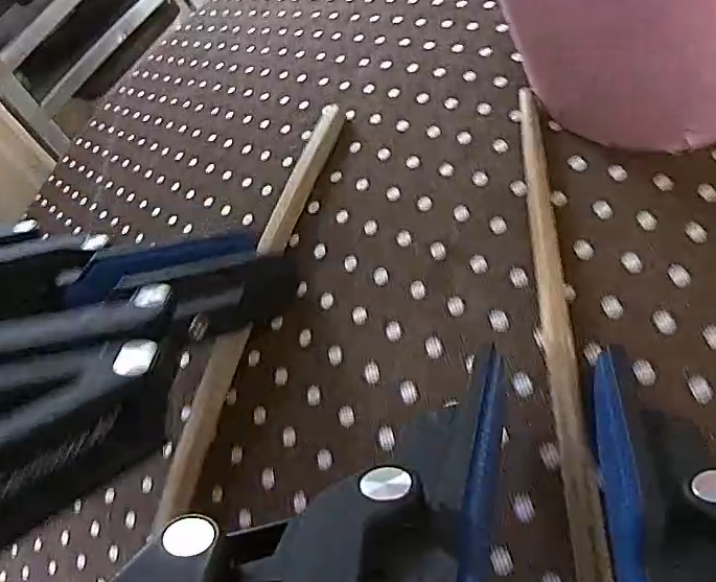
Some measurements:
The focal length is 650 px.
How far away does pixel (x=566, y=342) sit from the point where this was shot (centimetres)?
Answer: 12.5 cm.
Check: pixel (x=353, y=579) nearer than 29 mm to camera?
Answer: No.
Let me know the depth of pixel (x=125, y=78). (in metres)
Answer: 0.311 m.
